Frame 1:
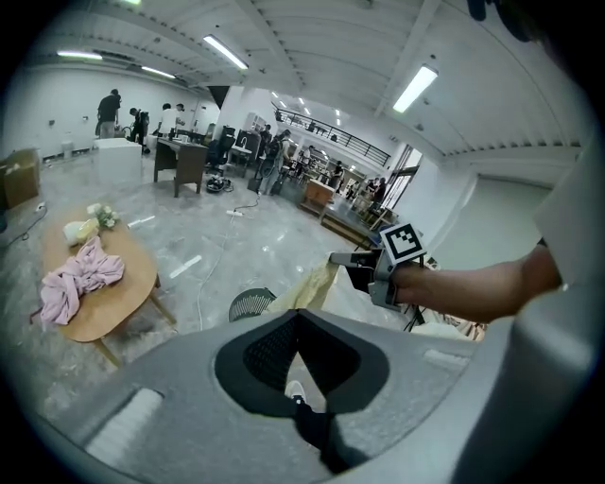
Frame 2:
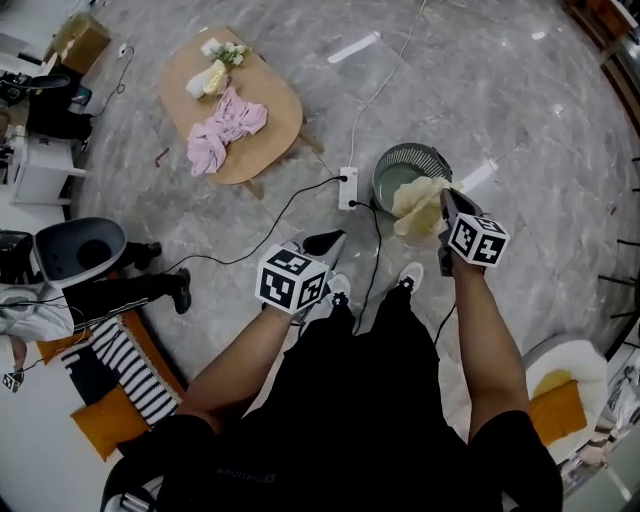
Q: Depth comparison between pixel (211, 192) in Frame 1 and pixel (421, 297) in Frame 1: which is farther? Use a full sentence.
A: Depth comparison of pixel (211, 192) in Frame 1 and pixel (421, 297) in Frame 1: the farther is pixel (211, 192) in Frame 1.
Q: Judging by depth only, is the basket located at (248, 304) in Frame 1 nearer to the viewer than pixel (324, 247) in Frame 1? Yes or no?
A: Yes
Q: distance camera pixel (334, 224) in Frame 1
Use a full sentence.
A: From where the picture was taken, pixel (334, 224) in Frame 1 is about 10.4 feet away.
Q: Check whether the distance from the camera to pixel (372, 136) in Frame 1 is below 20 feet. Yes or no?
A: Yes
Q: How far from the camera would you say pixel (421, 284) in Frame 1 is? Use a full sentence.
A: The distance between the lens and pixel (421, 284) in Frame 1 is 0.7 feet.
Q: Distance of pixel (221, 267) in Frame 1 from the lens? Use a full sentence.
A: The distance from the camera to pixel (221, 267) in Frame 1 is 3.8 feet.
